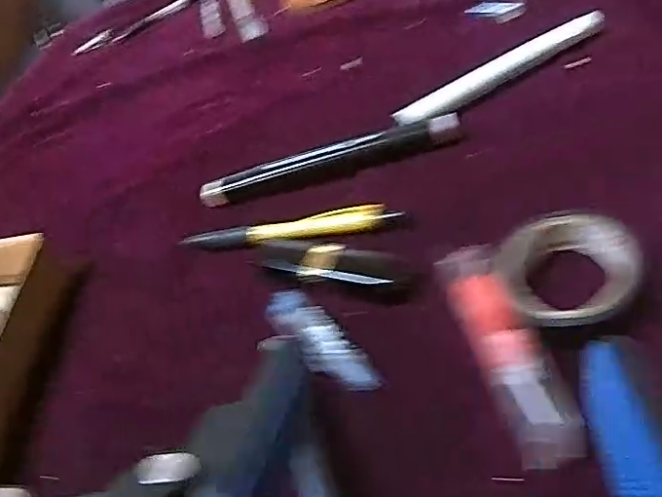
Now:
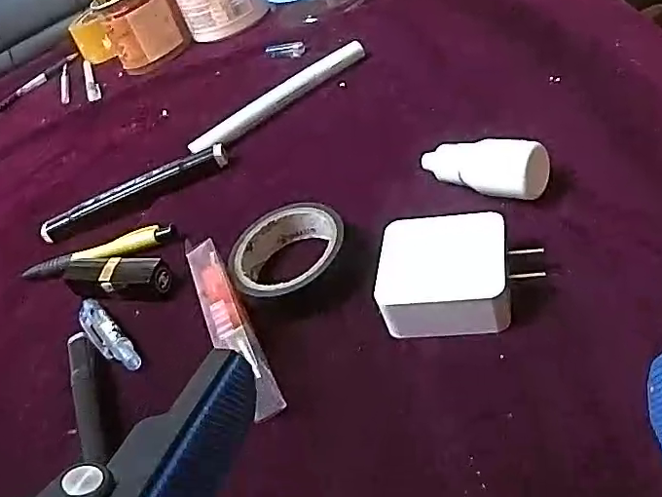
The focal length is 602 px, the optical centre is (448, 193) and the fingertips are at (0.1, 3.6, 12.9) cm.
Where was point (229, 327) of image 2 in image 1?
[520, 360]
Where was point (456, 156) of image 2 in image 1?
out of view
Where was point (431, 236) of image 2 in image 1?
out of view
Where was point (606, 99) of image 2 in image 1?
out of view
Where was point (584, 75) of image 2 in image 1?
out of view
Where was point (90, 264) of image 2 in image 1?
[290, 246]
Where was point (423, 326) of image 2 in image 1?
out of view
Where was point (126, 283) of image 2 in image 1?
[344, 277]
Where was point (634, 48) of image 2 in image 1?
out of view
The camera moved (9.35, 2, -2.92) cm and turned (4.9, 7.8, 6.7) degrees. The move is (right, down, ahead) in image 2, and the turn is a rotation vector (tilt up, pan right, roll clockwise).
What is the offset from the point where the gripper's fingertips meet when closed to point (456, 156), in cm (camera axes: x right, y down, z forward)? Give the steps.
Match in image 1: out of view, so can't triangulate
Depth ≈ 28.8 cm
Right of the camera = (x - centre x) * depth / focal length = (456 - 448) * 28.8 / 602 = 0.4 cm
Down from the camera = (y - centre y) * depth / focal length = (156 - 193) * 28.8 / 602 = -1.8 cm
From the fingertips = (right, down, depth) - fingertips = (0.4, -1.8, 28.8) - (0.1, 3.6, 12.9) = (0.3, -5.4, 15.9) cm
Between the fingers? no
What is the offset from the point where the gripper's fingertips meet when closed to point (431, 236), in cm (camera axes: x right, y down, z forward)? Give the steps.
Match in image 1: out of view, so can't triangulate
Depth ≈ 24.1 cm
Right of the camera = (x - centre x) * depth / focal length = (431 - 448) * 24.1 / 602 = -0.7 cm
Down from the camera = (y - centre y) * depth / focal length = (236 - 193) * 24.1 / 602 = 1.7 cm
From the fingertips = (right, down, depth) - fingertips = (-0.7, 1.7, 24.1) - (0.1, 3.6, 12.9) = (-0.8, -1.9, 11.2) cm
Between the fingers? no
